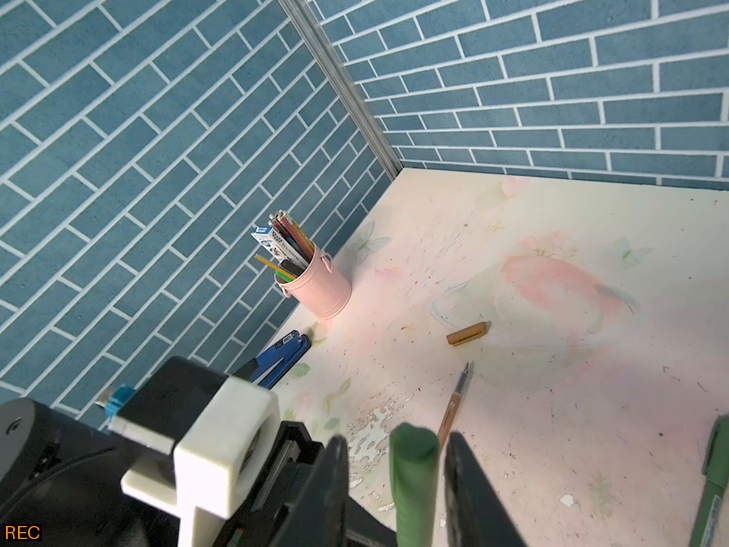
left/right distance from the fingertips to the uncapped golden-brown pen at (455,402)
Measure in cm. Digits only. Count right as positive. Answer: 8.5
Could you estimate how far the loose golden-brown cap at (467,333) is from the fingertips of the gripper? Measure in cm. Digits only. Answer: 41.9
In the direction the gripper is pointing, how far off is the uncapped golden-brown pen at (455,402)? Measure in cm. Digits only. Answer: 25.6
